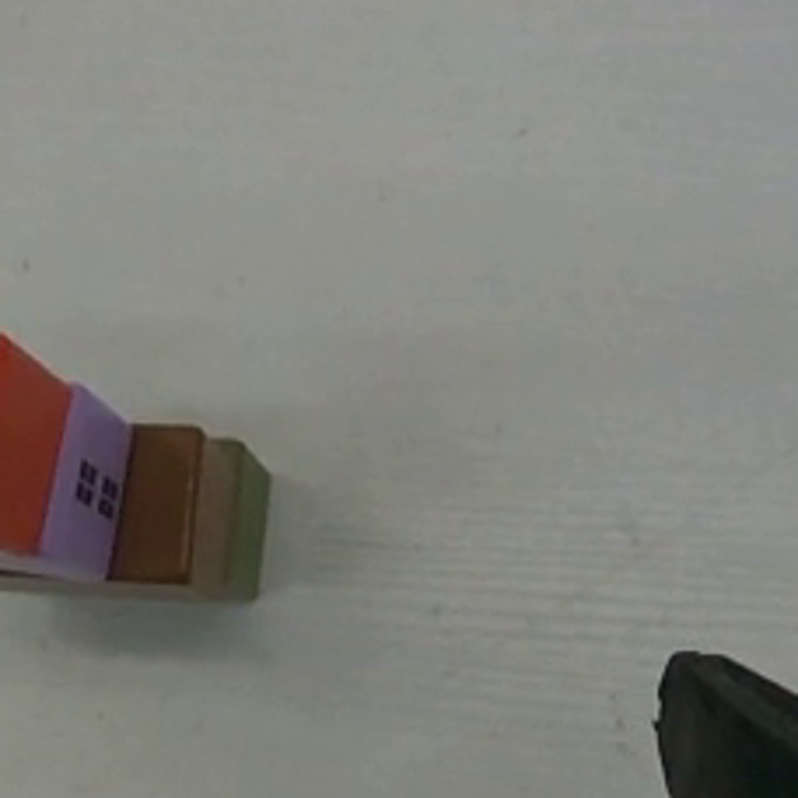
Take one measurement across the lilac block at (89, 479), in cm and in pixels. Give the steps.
Actual size ≈ 2.9 cm
Opposite edges: (70, 576), (104, 405)
Size in pixels = √((104 - 70)² + (576 - 405)²) = 174 px
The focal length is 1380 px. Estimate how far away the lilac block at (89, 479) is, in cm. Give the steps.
Depth = focal length × actual size / size in pixels = 1380 × 2.9 / 174 = 23.0 cm
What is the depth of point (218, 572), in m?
0.262
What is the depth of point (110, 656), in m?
0.306
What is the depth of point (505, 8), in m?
0.318
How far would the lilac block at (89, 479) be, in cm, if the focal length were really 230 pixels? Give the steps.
Depth = focal length × actual size / size in pixels = 230 × 2.9 / 174 = 3.8 cm
